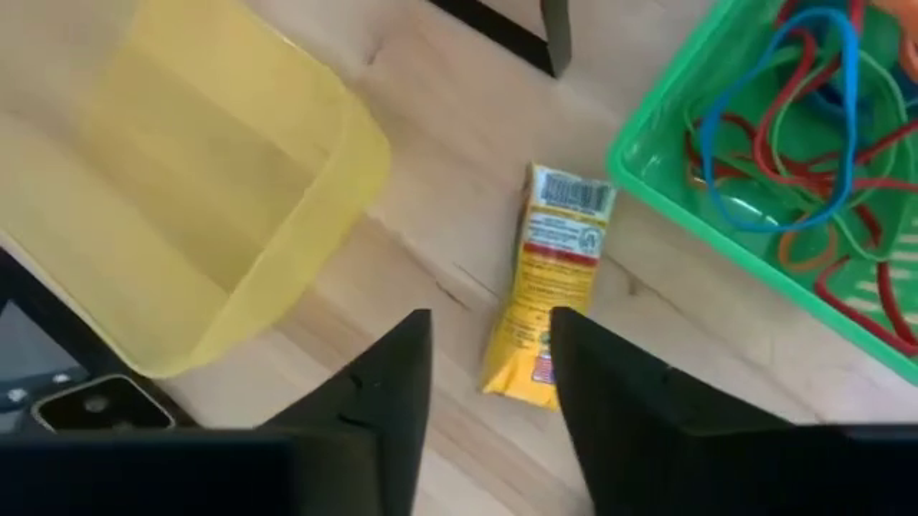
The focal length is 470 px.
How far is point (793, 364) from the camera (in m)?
0.184
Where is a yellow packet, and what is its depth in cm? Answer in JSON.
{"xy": [565, 212], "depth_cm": 17.7}
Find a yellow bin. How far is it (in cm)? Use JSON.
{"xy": [195, 148], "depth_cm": 23.6}
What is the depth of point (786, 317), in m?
0.183
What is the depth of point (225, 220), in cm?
23.4
